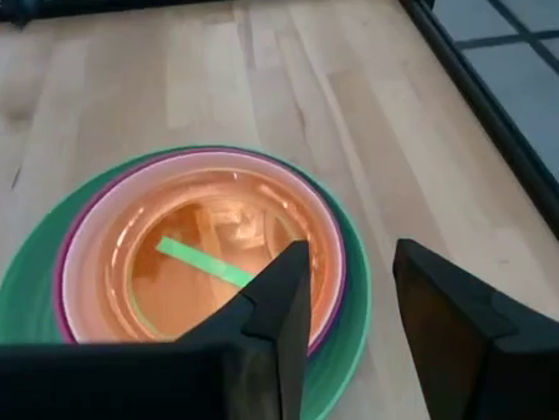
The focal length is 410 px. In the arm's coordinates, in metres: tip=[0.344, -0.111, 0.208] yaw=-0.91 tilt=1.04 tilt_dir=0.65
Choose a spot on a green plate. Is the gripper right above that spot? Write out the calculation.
Green plate: at (20, 314)
Where the gripper would land: (323, 401)
Gap right in the image ≈ -0.199 m
Gap up in the image ≈ 0.053 m
Image right, in the arm's axes = (cos(yaw), sin(yaw)) = (cos(-0.91), sin(-0.91)) = (0.614, -0.790)
Image up, in the arm's axes = (-sin(yaw), cos(yaw)) = (0.790, 0.614)
Move = gap right * image right + gap up * image up = -0.199 * (0.614, -0.790) + 0.053 * (0.790, 0.614) = (-0.080, 0.190) m
Target = tip + move = (0.344, -0.111) + (-0.080, 0.190) = (0.264, 0.079) m
Length of the move = sqrt((-0.080)^2 + 0.190^2) = 0.206 m
Lined up (within 0.02 m)? 0.206 >= 0.02, so no
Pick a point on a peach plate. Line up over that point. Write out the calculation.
Peach plate: at (219, 198)
Where the gripper would land: (323, 401)
Gap right in the image ≈ -0.078 m
Gap up in the image ≈ 0.146 m
Image right, in the arm's axes = (cos(yaw), sin(yaw)) = (cos(-0.91), sin(-0.91)) = (0.614, -0.790)
Image up, in the arm's axes = (-sin(yaw), cos(yaw)) = (0.790, 0.614)
Move = gap right * image right + gap up * image up = -0.078 * (0.614, -0.790) + 0.146 * (0.790, 0.614) = (0.067, 0.151) m
Target = tip + move = (0.344, -0.111) + (0.067, 0.151) = (0.411, 0.040) m
Length of the move = sqrt(0.067^2 + 0.151^2) = 0.165 m
Lined up before the move (within 0.02 m)? 0.165 >= 0.02, so no
